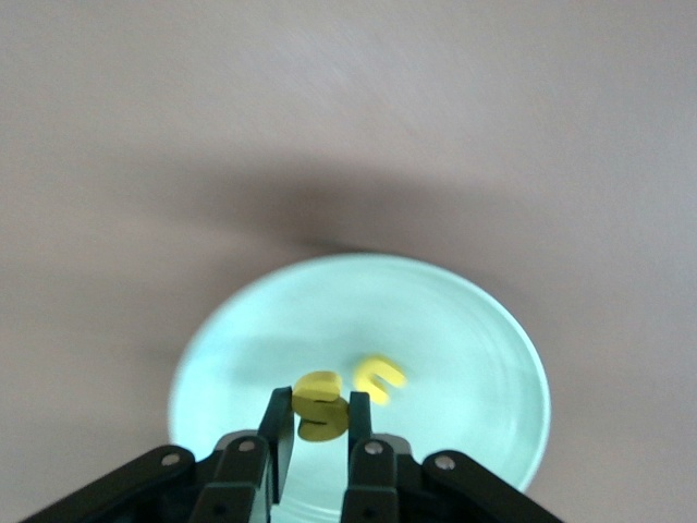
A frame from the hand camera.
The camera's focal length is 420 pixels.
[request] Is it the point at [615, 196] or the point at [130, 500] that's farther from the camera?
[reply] the point at [615, 196]
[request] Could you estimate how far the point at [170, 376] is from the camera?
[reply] around 0.240 m
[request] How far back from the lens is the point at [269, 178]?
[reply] around 0.208 m
